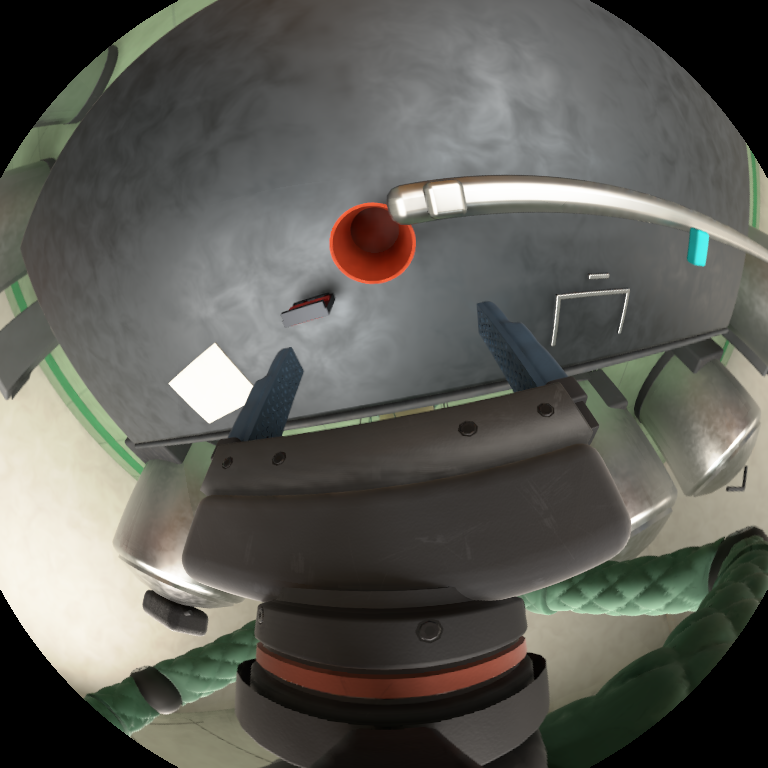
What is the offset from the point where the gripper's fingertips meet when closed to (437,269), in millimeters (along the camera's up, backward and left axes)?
(120, -160, -69)

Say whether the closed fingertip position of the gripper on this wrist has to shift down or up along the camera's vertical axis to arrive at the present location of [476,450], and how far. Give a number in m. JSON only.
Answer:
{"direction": "down", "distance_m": 0.042}

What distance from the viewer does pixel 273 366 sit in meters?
0.137

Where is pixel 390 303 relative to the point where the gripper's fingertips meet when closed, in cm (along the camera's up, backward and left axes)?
(8.1, -19.1, -0.9)

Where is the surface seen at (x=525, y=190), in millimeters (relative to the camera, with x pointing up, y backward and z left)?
(71, -67, -52)

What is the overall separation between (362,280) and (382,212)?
0.124 meters

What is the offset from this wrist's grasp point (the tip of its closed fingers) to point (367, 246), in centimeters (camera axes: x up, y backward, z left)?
(13.7, -13.3, 2.0)

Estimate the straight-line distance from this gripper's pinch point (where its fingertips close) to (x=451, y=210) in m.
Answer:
0.087

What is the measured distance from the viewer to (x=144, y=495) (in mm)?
1230

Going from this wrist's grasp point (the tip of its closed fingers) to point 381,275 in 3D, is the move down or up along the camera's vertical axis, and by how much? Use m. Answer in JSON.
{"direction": "up", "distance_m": 0.067}

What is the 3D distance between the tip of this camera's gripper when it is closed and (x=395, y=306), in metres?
0.209

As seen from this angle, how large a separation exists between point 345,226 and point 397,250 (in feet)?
0.194

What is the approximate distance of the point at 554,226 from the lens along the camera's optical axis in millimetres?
258

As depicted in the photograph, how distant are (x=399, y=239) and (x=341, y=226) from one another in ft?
0.276

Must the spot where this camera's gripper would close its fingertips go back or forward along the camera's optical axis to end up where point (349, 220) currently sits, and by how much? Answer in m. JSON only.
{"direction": "forward", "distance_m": 0.082}

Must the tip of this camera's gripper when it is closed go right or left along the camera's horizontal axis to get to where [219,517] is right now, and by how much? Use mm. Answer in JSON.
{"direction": "left", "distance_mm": 43}

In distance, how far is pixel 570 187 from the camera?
63mm

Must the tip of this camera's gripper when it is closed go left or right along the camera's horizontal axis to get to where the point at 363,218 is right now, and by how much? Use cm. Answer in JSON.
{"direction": "left", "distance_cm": 2.4}

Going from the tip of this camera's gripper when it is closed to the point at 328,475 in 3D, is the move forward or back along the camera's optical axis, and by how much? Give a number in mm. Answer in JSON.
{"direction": "back", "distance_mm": 91}

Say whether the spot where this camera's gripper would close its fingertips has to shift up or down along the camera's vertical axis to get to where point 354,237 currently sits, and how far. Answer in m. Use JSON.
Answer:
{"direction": "up", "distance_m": 0.146}
